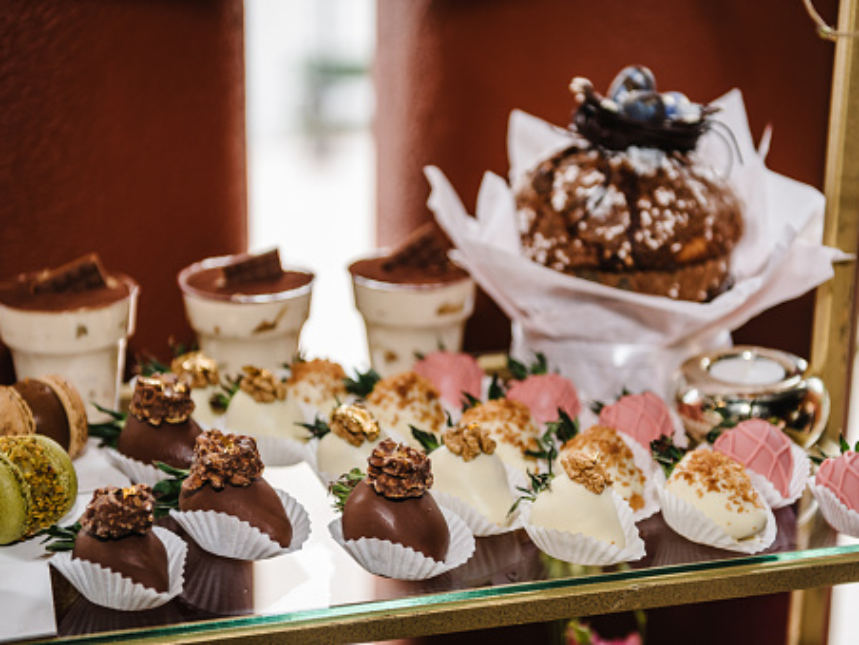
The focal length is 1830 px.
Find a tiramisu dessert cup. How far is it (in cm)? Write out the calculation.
Location: (69, 326)
Endpoints: (18, 276), (120, 377)
Size in the image = √((120 - 18)² + (377 - 276)²) = 144 px
Real size ≈ 6.9 cm
Depth = focal length · real size / size in the image = 1830 · 6.9 / 144 = 87.7 cm
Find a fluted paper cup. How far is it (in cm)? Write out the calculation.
Location: (407, 556)
Endpoints: (335, 541), (474, 550)
Size in the image = √((474 - 335)² + (550 - 541)²) = 139 px
Real size ≈ 5.7 cm
Depth = focal length · real size / size in the image = 1830 · 5.7 / 139 = 75.0 cm
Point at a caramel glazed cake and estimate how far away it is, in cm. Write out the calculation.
Location: (631, 202)
Endpoints: (553, 155), (728, 261)
Size in the image = √((728 - 553)² + (261 - 155)²) = 205 px
Real size ≈ 9.9 cm
Depth = focal length · real size / size in the image = 1830 · 9.9 / 205 = 88.4 cm
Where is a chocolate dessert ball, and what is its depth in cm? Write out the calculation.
Location: (398, 503)
Endpoints: (373, 451), (436, 560)
Size in the image = √((436 - 373)² + (560 - 451)²) = 126 px
Real size ≈ 5.1 cm
Depth = focal length · real size / size in the image = 1830 · 5.1 / 126 = 74.1 cm
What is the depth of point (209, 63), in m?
0.98
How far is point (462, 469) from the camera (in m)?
0.79
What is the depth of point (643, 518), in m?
0.80
